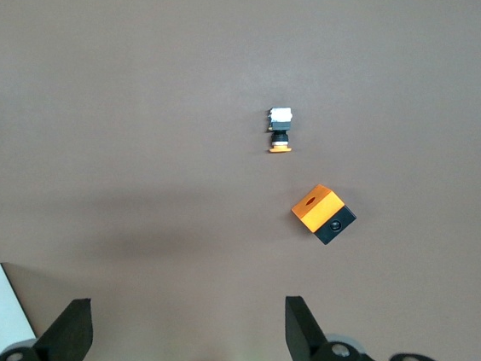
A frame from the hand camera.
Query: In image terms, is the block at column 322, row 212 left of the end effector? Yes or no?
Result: No
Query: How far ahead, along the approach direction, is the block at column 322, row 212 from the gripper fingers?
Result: 388 millimetres along the approach axis.
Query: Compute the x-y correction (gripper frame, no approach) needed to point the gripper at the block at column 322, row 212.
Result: It's 204 millimetres to the right and 34 millimetres down in the gripper's frame.
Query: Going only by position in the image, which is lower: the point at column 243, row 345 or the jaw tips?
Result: The point at column 243, row 345 is lower in the image.
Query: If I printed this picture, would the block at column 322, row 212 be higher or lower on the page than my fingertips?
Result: In the picture, the block at column 322, row 212 appears higher than the fingertips.
